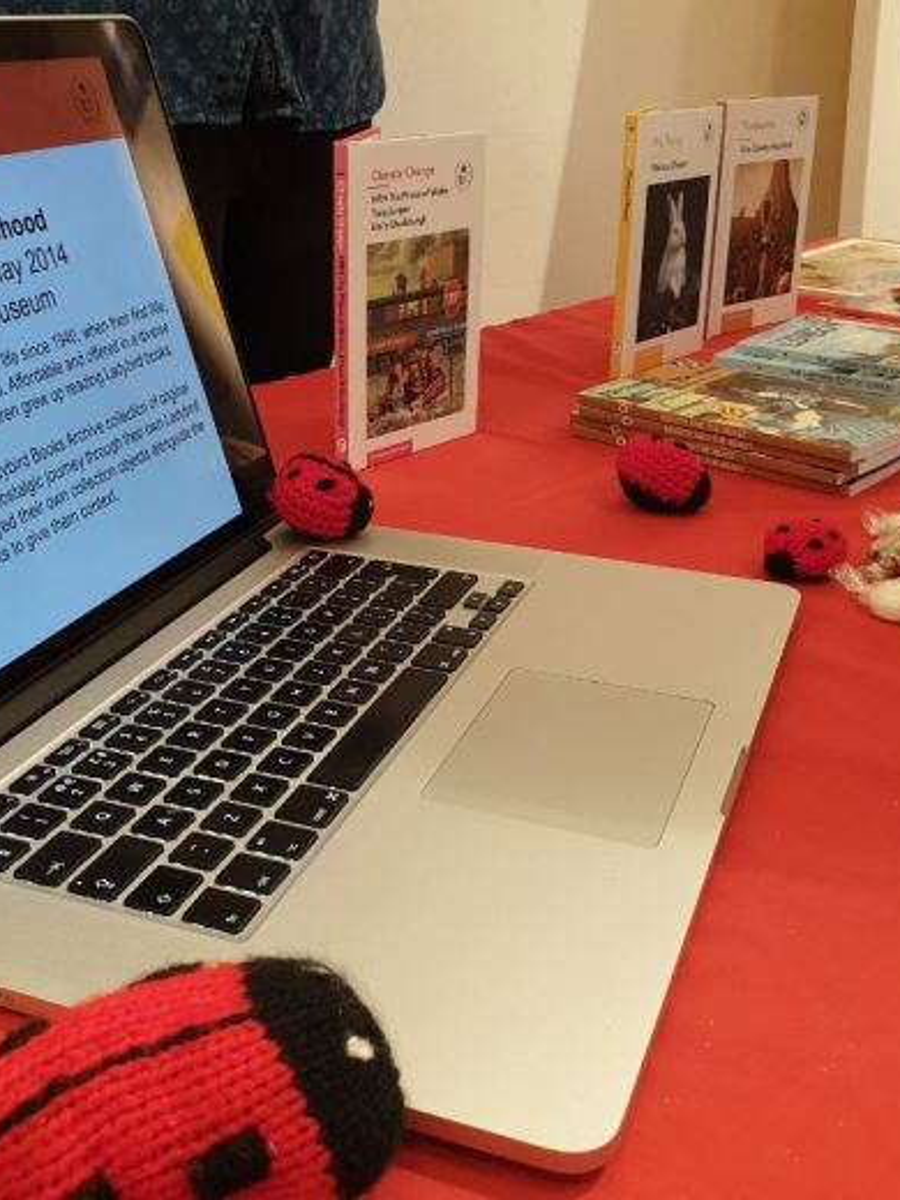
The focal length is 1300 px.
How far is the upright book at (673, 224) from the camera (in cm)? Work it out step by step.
Endpoints: (674, 109), (657, 365)
True size ≈ 22.2 cm
Size in the image = √((674 − 657)² + (365 − 109)²) = 257 px
Distance = focal length × true size ÷ size in the image = 1300 × 22.2 ÷ 257 = 112.3 cm
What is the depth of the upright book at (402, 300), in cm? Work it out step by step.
Endpoints: (410, 137), (404, 455)
True size ≈ 22.8 cm
Size in the image = √((410 − 404)² + (455 − 137)²) = 318 px
Distance = focal length × true size ÷ size in the image = 1300 × 22.8 ÷ 318 = 93.2 cm
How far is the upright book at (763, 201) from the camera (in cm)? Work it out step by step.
Endpoints: (772, 96), (752, 329)
True size ≈ 22.5 cm
Size in the image = √((772 − 752)² + (329 − 96)²) = 234 px
Distance = focal length × true size ÷ size in the image = 1300 × 22.5 ÷ 234 = 125.0 cm
